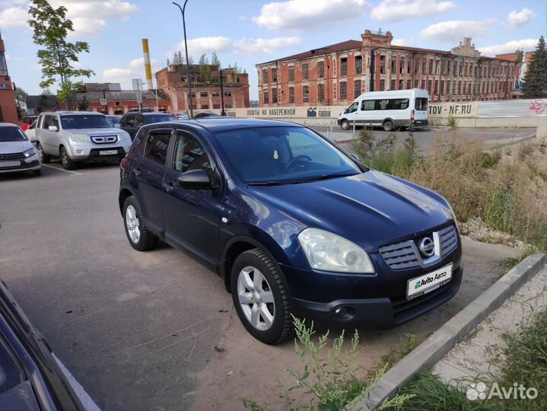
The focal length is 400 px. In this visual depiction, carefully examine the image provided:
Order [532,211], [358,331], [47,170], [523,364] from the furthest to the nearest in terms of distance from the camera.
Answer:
1. [47,170]
2. [532,211]
3. [358,331]
4. [523,364]

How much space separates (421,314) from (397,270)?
45 cm

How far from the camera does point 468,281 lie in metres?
4.21

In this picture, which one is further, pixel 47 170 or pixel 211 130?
pixel 47 170

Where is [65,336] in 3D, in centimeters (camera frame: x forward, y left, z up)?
(337, 175, -110)

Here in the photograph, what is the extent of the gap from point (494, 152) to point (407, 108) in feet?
60.3

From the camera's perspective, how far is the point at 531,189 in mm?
5727

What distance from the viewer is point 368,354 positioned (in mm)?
3094

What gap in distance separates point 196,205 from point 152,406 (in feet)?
5.76

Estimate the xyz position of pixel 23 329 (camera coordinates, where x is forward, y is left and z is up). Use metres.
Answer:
(1.71, 1.07, -0.53)

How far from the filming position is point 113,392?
271cm

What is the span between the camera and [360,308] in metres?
2.71

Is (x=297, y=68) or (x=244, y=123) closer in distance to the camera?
(x=244, y=123)

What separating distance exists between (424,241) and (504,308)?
4.10 feet

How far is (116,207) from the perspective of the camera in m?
7.99

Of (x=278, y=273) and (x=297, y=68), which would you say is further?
(x=297, y=68)

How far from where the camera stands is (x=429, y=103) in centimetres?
3014

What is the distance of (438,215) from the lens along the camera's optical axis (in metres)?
3.27

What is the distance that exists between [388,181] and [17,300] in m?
3.88

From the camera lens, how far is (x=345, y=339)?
128 inches

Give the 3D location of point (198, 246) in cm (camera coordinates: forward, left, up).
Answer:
(383, 72, -39)

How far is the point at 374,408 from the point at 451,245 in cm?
159

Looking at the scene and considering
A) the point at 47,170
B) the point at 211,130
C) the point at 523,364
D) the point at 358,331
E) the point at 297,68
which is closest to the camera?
the point at 523,364
